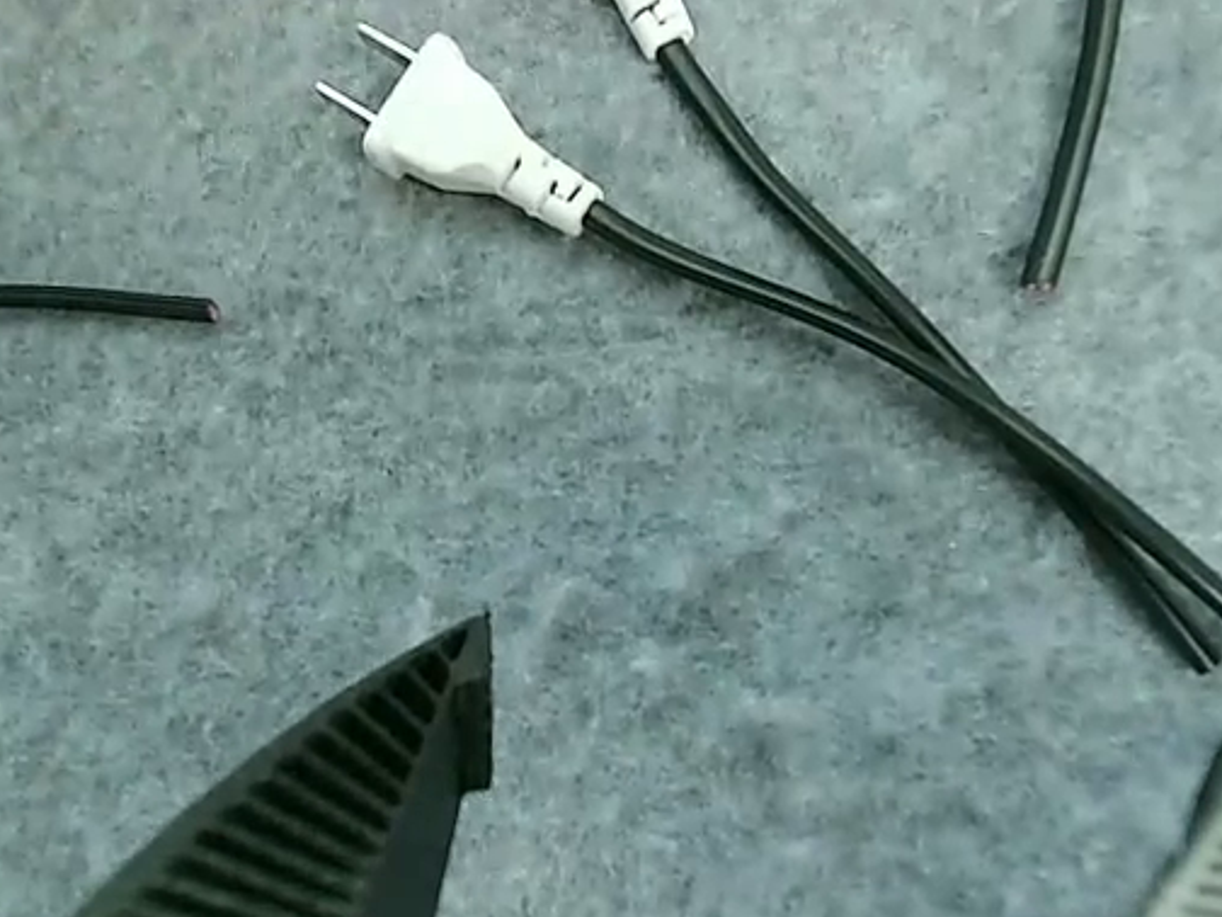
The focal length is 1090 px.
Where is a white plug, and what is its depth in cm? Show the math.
Position in the image: (447, 132)
Edges: (420, 179), (501, 99)
Size in the image = √((501 − 420)² + (179 − 99)²) = 114 px
True size ≈ 1.9 cm
Distance from the camera = focal length × true size ÷ size in the image = 1090 × 1.9 ÷ 114 = 18.2 cm
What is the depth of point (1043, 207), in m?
0.171
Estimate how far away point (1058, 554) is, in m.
0.164
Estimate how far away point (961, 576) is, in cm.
16.5
